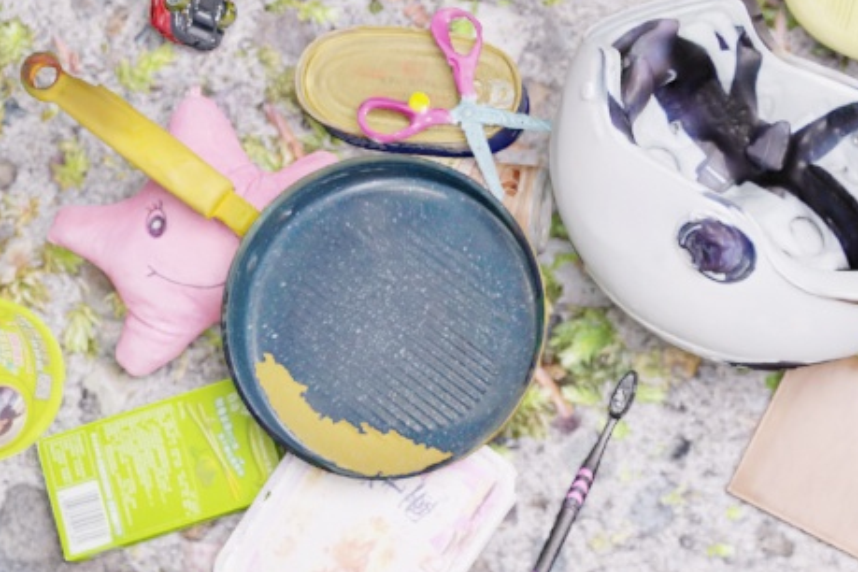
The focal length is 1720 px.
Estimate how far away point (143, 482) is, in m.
1.111
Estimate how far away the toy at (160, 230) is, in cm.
110.5
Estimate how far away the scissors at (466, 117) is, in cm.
106.8
